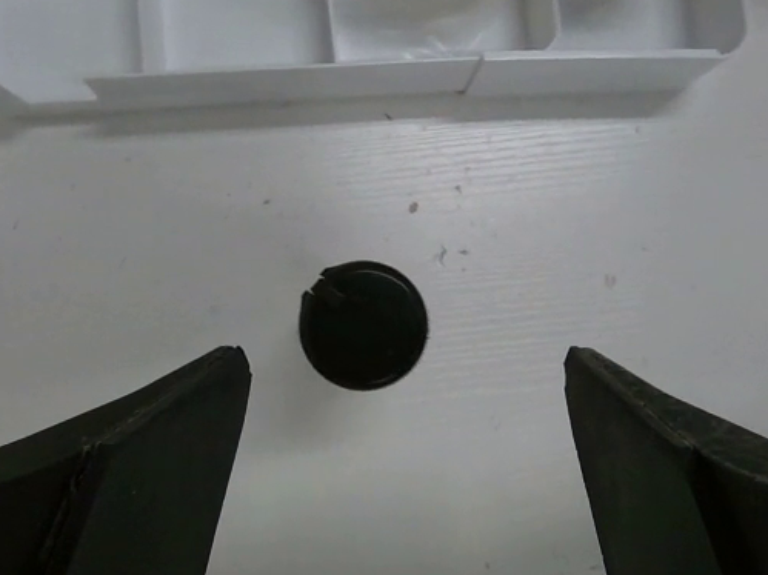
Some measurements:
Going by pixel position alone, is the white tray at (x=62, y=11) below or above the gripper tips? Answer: above
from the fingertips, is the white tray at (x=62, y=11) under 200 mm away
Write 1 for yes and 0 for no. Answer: 0
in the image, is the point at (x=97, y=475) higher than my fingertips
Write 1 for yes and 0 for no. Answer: 0
